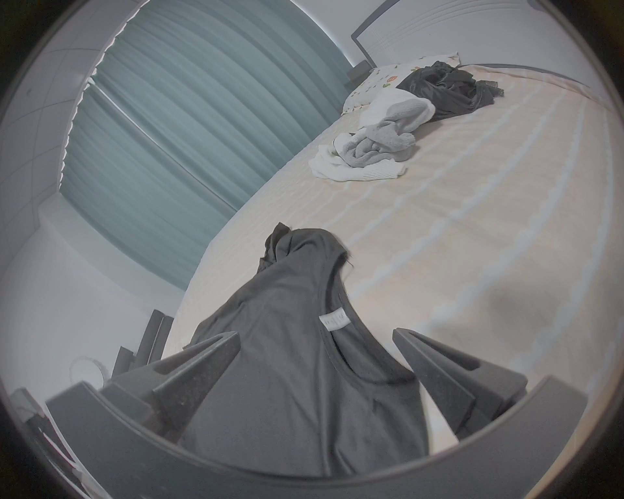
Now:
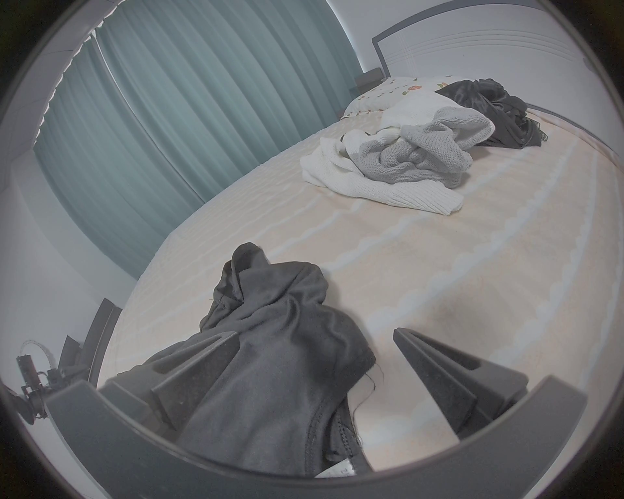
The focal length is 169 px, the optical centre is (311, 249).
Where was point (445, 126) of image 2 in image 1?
[389, 121]
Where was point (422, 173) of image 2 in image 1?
[381, 155]
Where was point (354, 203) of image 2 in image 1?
[345, 185]
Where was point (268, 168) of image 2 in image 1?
[287, 171]
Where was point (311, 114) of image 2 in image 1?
[315, 116]
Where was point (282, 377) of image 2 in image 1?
[307, 275]
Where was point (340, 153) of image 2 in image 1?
[333, 153]
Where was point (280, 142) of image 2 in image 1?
[293, 145]
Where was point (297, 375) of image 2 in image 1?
[314, 270]
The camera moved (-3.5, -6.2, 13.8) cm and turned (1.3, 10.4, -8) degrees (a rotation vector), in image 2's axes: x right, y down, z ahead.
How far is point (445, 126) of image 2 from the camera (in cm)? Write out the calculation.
In image 1: (389, 121)
Lens distortion: too large to triangulate
Estimated depth ≈ 14.3 cm
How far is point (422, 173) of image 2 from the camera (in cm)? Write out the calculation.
In image 1: (381, 155)
Lens distortion: too large to triangulate
Estimated depth ≈ 17.7 cm
